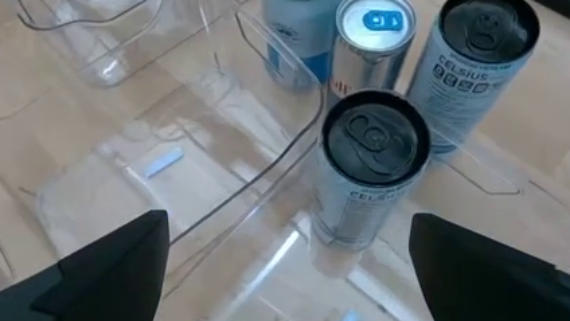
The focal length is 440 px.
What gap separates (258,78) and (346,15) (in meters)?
0.154

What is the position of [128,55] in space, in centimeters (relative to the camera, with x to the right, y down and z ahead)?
(-16.6, -11.1, 44.6)

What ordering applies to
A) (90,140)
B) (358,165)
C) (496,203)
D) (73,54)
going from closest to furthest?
1. (358,165)
2. (496,203)
3. (90,140)
4. (73,54)

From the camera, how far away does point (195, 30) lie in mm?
454

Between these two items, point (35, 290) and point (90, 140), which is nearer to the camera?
point (35, 290)

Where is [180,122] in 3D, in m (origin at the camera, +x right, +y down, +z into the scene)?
(-0.101, -0.036, 0.413)

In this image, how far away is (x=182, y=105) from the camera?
0.420m

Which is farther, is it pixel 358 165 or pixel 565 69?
pixel 565 69

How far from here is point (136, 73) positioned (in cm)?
43.7

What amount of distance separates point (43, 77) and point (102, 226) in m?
0.186

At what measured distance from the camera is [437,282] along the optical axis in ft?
0.318

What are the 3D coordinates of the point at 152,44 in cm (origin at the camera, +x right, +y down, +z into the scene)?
(-14.1, -12.3, 45.0)

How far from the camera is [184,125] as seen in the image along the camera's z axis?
1.349ft

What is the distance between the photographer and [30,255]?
36.6 centimetres

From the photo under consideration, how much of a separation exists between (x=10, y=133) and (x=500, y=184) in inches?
18.11

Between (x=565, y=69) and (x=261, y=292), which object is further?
(x=565, y=69)

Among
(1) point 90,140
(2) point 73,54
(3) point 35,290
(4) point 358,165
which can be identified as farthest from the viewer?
(2) point 73,54

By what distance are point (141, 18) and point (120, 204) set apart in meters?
0.213

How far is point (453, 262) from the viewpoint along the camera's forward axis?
90 mm

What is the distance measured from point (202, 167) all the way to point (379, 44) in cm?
19.4

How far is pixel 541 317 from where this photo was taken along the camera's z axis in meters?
0.069

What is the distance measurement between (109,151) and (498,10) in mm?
333

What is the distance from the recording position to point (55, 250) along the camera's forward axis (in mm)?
368
